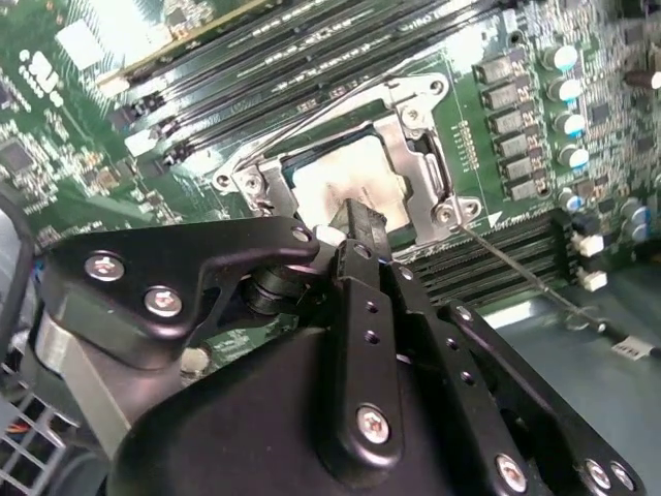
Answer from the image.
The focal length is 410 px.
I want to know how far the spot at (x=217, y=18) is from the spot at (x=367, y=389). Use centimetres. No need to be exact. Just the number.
14
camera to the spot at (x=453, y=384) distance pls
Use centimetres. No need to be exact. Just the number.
8
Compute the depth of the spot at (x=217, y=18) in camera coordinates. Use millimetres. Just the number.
146
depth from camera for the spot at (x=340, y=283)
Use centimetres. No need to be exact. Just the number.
10
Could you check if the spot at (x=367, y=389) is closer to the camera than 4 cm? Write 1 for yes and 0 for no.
0
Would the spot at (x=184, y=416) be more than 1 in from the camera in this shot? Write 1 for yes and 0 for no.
1
